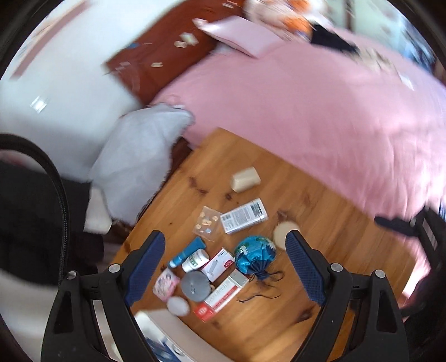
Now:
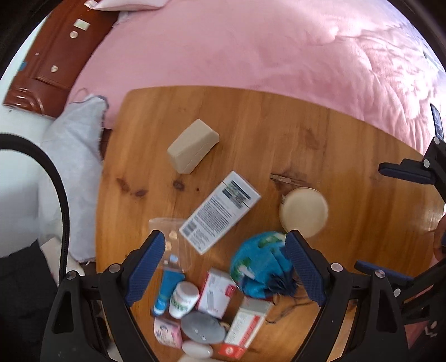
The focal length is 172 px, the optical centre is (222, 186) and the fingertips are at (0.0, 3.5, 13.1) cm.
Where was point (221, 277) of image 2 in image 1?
[228, 253]
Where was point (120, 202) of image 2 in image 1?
[185, 190]
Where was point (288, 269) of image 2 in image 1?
[266, 260]
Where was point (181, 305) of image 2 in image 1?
[195, 261]
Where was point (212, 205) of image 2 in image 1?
[243, 210]
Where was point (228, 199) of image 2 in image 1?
[252, 210]
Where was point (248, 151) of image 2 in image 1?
[272, 193]
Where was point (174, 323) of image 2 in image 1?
[177, 277]
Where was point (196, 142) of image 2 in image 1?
[247, 179]
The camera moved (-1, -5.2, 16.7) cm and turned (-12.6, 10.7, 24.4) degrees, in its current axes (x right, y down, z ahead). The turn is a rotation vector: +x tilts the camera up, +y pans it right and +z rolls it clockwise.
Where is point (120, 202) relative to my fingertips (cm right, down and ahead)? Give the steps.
Same point in image 1: (185, 190)
Lens distortion: too large to triangulate
Depth by eye ≈ 25.5 cm
Right of the camera ≈ -17.5 cm
Down from the camera ≈ 2.7 cm
From the fingertips = (right, down, depth) − fingertips = (-17.5, 2.7, 25.5) − (0.0, 3.5, 13.1) = (-17.5, -0.8, 12.4) cm
Is that point where the fingertips would close? no
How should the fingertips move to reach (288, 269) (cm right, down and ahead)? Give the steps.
Same point in image 1: (266, 260)
Lens distortion: too large to triangulate
Depth by eye ≈ 13.8 cm
Right of the camera ≈ 6.2 cm
Down from the camera ≈ 7.8 cm
From the fingertips = (right, down, depth) − fingertips = (6.2, 7.8, 13.8) − (0.0, 3.5, 13.1) = (6.2, 4.3, 0.7) cm
Is that point where the fingertips would close? no
